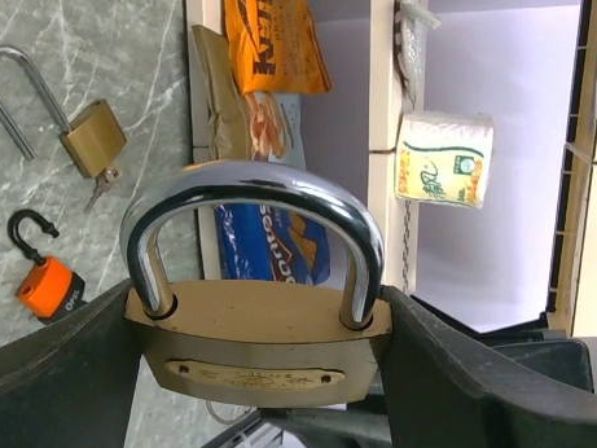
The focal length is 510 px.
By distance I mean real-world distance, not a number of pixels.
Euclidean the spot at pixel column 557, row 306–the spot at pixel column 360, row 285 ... 65.3 centimetres
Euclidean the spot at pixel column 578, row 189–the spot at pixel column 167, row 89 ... 48.0 centimetres
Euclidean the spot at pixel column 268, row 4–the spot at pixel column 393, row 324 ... 56.0 centimetres
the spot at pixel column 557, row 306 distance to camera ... 66.8 centimetres
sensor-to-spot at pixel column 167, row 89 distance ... 54.3 centimetres
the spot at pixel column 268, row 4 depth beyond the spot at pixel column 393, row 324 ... 47.9 centimetres
